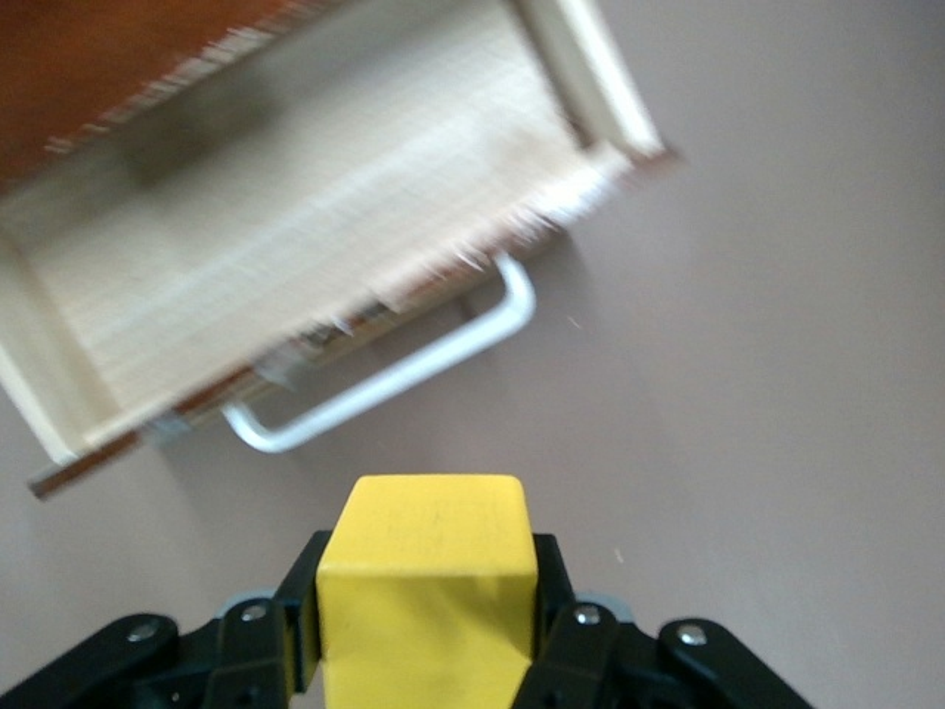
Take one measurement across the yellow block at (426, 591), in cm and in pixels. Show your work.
Real size ≈ 4.8 cm
Edges: (318, 591), (535, 591)
Size in the image = 535 − 318 = 217 px
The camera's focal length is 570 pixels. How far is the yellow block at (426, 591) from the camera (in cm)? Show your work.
Distance from the camera = focal length × real size / size in the image = 570 × 4.8 / 217 = 12.6 cm
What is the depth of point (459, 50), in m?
0.299
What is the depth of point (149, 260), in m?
0.311
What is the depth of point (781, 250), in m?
0.428
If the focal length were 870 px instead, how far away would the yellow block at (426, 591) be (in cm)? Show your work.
Distance from the camera = focal length × real size / size in the image = 870 × 4.8 / 217 = 19.2 cm
